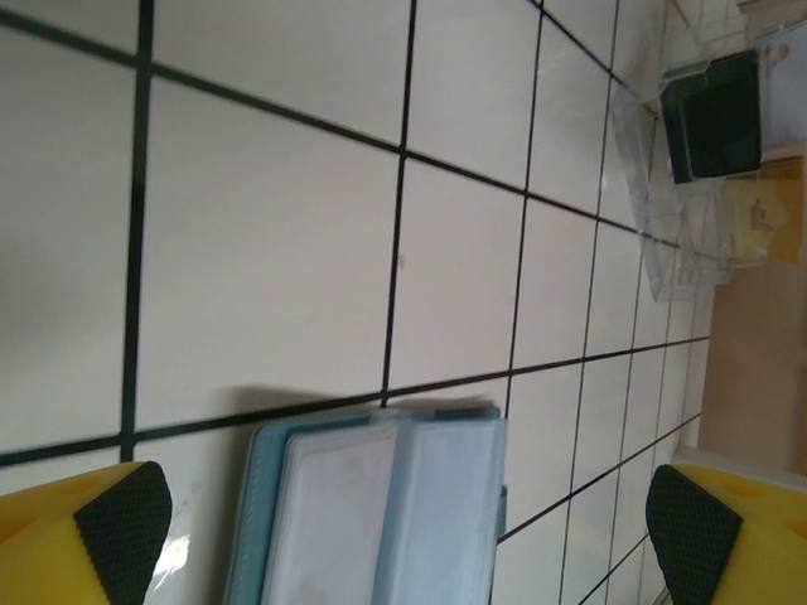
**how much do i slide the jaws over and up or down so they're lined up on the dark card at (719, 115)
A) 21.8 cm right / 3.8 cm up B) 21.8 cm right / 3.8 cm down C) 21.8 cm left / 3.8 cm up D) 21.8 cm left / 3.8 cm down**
A)

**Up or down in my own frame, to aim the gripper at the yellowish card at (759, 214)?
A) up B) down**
B)

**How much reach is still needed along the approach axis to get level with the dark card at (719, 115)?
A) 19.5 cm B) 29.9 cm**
B)

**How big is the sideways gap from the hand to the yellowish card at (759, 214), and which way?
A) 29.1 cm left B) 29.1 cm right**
B)

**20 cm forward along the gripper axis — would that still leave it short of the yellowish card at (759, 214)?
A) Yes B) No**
A)

